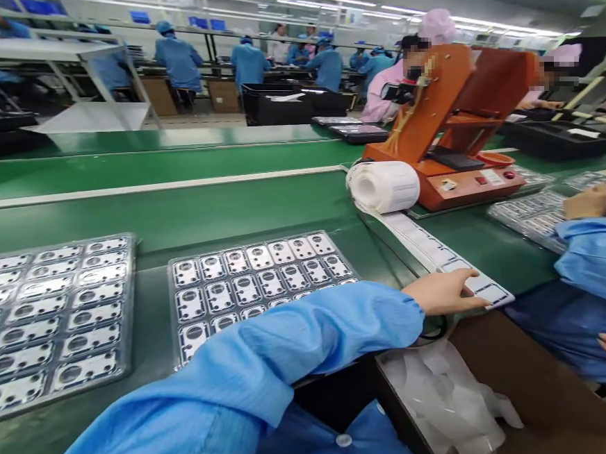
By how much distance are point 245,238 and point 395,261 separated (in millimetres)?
336

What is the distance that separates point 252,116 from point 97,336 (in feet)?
7.533

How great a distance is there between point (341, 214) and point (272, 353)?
18.07 inches

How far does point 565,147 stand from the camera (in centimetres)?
142.9

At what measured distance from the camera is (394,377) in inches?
25.42

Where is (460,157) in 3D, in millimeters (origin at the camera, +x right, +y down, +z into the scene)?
(452, -266, 635)

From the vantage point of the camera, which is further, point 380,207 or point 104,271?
point 380,207

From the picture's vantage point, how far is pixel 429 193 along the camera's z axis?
0.558 meters

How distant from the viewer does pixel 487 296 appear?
1.379 feet

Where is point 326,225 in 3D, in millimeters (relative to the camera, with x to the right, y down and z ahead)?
(60, -5, 547)

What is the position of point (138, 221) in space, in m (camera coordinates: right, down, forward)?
(-0.537, -0.022, 0.730)

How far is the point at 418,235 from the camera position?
521 mm

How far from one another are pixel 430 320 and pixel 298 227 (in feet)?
1.160

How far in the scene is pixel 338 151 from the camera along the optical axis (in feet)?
3.542

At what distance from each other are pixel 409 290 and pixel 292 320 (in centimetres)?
16.9

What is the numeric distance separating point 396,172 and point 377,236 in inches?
7.88

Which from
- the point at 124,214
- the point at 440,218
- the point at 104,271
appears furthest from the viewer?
the point at 124,214

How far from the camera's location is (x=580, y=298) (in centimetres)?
57.9

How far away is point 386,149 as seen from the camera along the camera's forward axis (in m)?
0.664

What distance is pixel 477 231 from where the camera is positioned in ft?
1.947

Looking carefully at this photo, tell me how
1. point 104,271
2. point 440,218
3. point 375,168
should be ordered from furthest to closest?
point 440,218 > point 375,168 > point 104,271

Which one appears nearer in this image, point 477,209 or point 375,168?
point 375,168
